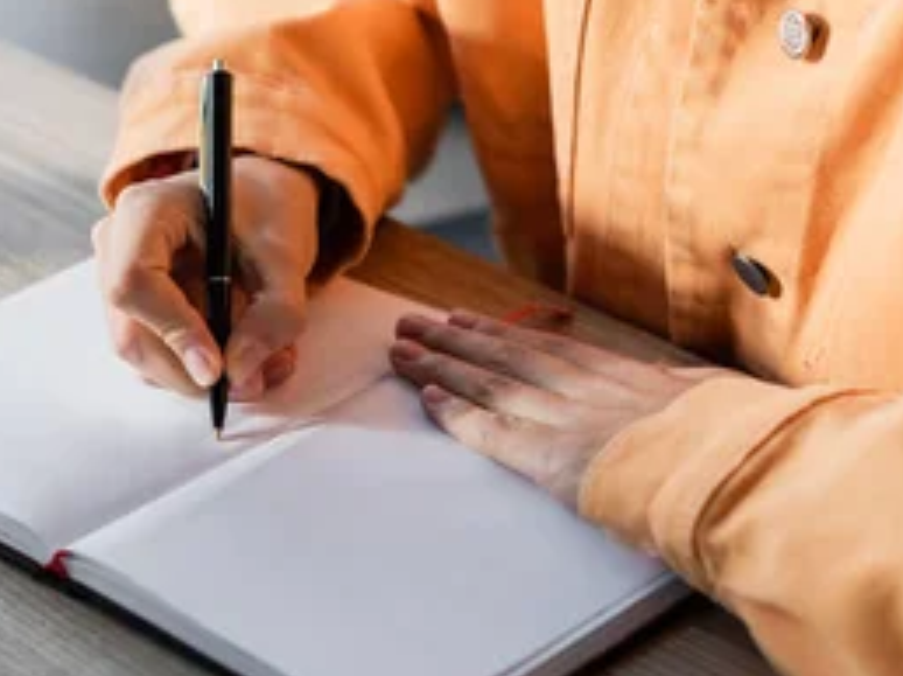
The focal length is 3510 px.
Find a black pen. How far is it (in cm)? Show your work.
Position in the image: (218, 218)
Endpoints: (215, 61), (218, 436)
Apparent size = √((218 − 215)² + (436 − 61)²) = 375 px
Physical size ≈ 12.3 cm
Distance = focal length × physical size / apparent size = 3510 × 12.3 / 375 = 115.1 cm
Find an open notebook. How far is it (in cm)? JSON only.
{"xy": [250, 509], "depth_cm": 110.2}
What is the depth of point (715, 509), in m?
1.060
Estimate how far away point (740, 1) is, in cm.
118.8
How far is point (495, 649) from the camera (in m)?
1.048
